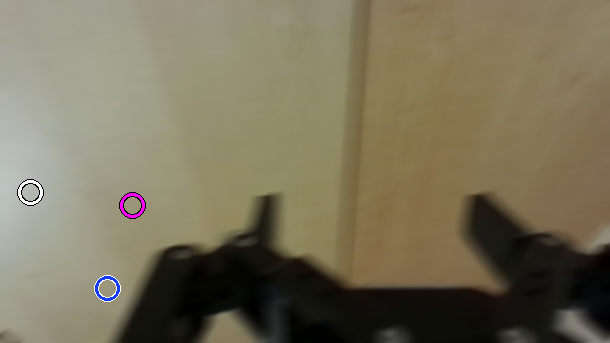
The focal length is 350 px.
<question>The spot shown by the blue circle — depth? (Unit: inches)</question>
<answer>Roughly 13.9 in</answer>
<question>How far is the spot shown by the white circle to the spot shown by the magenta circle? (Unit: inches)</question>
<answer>Roughly 2.7 in</answer>
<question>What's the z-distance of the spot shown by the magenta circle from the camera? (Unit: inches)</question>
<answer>Roughly 11.3 in</answer>
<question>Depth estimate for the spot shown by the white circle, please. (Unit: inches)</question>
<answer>Roughly 10.2 in</answer>
